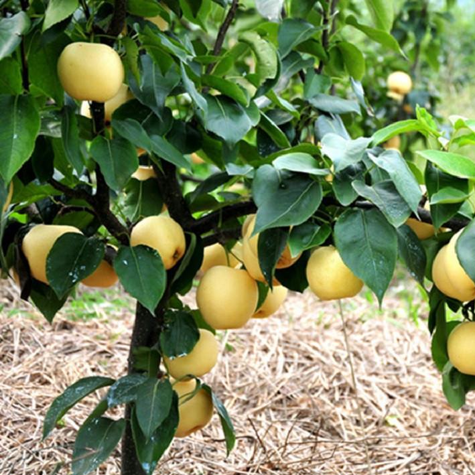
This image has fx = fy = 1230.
**Depth estimate for the spot at <340, 185>, please. (Unit: feet)**
4.9

**What's the range from the camera to the yellow pear at <90, 71>, in feet?**
4.8

**How far from the camera would you say the green leaf at <368, 247> is, in feet?**
4.8

**If I drew a straight line from the yellow pear at <90, 71> to the cluster of pears at <237, 283>, how long would it be, in feet?**
1.2

**distance the spot at <213, 252> and the green leaf at <368, 247>
(Unit: feet)**
1.2

